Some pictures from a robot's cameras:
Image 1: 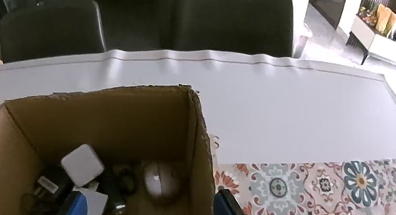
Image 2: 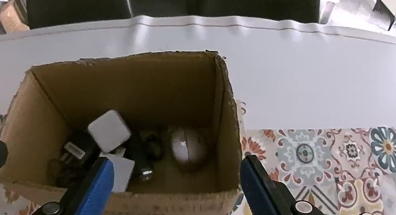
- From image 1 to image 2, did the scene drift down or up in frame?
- Up.
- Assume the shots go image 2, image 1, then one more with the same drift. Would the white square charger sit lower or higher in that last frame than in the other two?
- Lower.
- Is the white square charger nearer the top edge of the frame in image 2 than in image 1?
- Yes.
